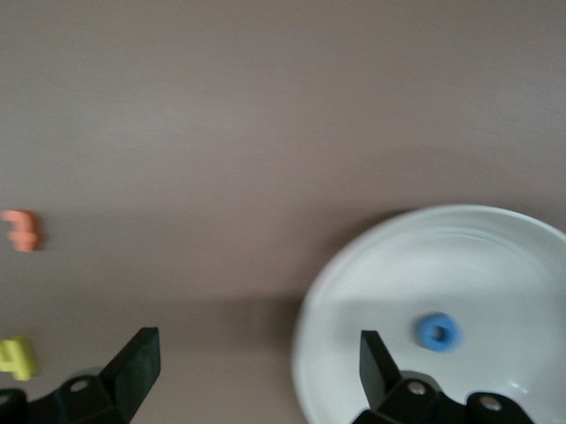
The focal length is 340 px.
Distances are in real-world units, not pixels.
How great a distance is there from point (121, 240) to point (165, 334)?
0.250 feet

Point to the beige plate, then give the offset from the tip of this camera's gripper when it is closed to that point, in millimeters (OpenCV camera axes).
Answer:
(495, 256), offset (144, -32, 51)

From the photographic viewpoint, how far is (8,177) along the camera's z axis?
24.8 centimetres

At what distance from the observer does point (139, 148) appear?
23.6cm

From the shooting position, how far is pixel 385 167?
222 millimetres

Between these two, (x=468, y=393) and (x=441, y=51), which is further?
(x=468, y=393)

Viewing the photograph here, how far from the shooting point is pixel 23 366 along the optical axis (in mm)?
259

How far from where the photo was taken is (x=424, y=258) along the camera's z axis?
22.0 cm

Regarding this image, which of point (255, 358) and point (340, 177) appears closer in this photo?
point (340, 177)

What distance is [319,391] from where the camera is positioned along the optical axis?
0.23 m

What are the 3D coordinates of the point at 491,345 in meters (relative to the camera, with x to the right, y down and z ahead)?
(0.137, 0.088, 0.225)

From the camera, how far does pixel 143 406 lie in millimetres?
262

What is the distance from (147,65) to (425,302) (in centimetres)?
24.4

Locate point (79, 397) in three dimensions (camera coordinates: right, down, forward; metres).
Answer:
(-0.061, 0.055, 0.100)

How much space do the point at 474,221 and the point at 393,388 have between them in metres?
0.14

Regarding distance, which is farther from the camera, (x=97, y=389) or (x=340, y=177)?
(x=340, y=177)

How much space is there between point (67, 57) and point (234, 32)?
0.12m

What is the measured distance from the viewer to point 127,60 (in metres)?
0.23
